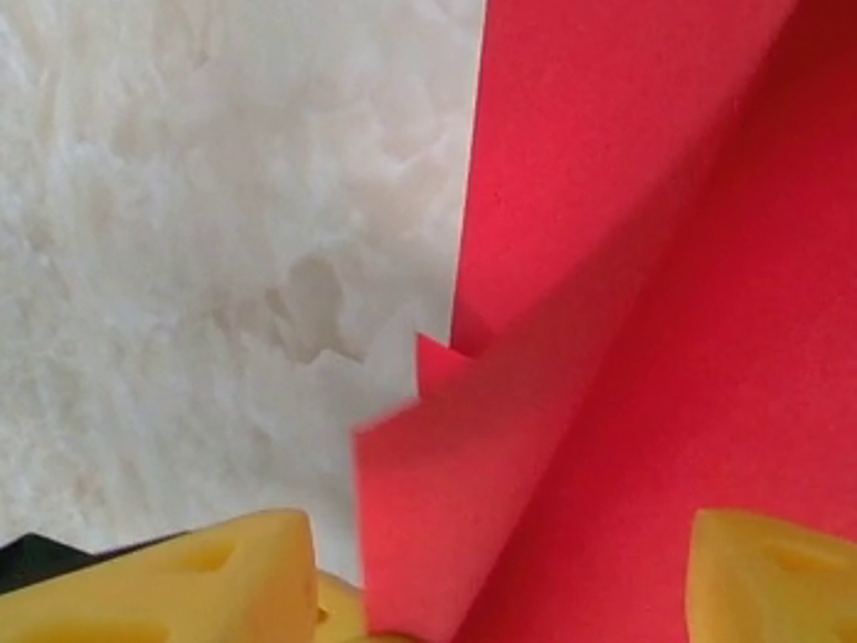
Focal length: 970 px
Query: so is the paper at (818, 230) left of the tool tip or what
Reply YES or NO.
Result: NO.
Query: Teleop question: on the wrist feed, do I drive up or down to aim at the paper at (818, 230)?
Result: Up.
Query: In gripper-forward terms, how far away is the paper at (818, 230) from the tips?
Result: 4.6 centimeters.
